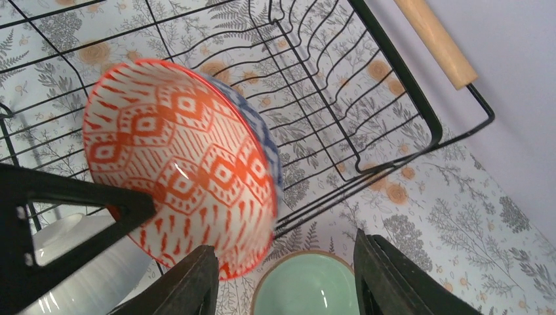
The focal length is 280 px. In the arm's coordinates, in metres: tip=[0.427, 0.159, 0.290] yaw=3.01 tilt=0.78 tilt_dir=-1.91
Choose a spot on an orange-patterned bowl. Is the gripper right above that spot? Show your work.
Orange-patterned bowl: at (172, 147)
Going straight down, the gripper lands at: (269, 258)
Gap right in the image ≈ -0.058 m
Gap up in the image ≈ 0.067 m
Image right, in the arm's axes = (cos(yaw), sin(yaw)) = (cos(3.01), sin(3.01)) = (-0.991, 0.131)
Image up, in the arm's axes = (-sin(yaw), cos(yaw)) = (-0.131, -0.991)
Move = gap right × image right + gap up × image up = -0.058 × (-0.991, 0.131) + 0.067 × (-0.131, -0.991) = (0.049, -0.074) m
New position = tip + move = (0.427, 0.159) + (0.049, -0.074) = (0.476, 0.085) m
Length of the move = √(0.049² + (-0.074)²) = 0.089 m
Lined up (within 0.02 m)? 0.089 ≥ 0.02, so no
